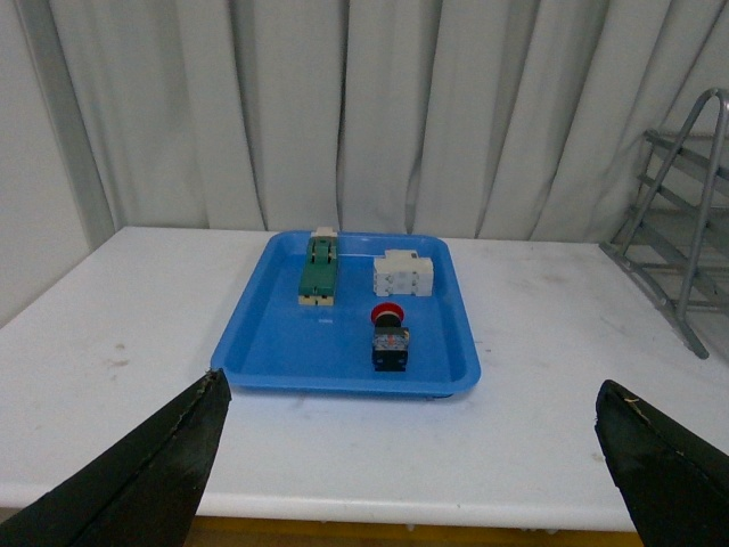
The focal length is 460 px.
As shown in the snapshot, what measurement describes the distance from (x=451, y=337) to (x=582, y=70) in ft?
1.331

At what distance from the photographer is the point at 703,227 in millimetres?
490

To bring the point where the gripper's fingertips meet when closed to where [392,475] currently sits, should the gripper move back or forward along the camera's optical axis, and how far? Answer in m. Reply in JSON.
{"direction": "forward", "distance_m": 0.274}

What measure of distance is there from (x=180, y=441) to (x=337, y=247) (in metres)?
0.556

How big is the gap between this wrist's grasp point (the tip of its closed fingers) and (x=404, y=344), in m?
0.373

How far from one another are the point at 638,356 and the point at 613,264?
8.74 inches

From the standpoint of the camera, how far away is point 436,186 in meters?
0.689

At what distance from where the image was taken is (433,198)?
2.308 ft

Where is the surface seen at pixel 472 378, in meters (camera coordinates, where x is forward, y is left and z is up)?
(0.430, -0.102, -0.093)

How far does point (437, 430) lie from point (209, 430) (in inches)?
14.10

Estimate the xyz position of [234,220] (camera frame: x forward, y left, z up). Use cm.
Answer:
(73.0, 20.9, 9.6)

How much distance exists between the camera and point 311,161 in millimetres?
666

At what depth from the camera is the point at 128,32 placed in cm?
57.9

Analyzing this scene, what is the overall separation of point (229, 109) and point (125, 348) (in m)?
0.342

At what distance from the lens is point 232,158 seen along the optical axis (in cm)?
66.6

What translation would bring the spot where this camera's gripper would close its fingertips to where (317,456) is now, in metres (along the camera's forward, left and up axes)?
(0.288, 0.049, -0.130)

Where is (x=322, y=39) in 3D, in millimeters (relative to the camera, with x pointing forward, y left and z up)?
(573, 52, 305)

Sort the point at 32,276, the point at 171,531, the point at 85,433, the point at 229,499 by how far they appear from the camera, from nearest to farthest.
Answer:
the point at 171,531, the point at 229,499, the point at 85,433, the point at 32,276

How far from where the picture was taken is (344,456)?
0.391m

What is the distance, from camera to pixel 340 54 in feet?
1.922

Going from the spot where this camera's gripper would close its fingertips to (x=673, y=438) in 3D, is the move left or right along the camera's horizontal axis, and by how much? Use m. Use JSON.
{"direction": "right", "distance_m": 0.046}

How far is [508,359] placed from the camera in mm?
503

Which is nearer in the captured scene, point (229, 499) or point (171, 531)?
point (171, 531)

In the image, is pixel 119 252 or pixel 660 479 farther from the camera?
pixel 119 252

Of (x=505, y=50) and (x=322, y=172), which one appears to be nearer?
(x=505, y=50)

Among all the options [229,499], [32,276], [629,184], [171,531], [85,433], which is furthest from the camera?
[629,184]

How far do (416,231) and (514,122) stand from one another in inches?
8.60
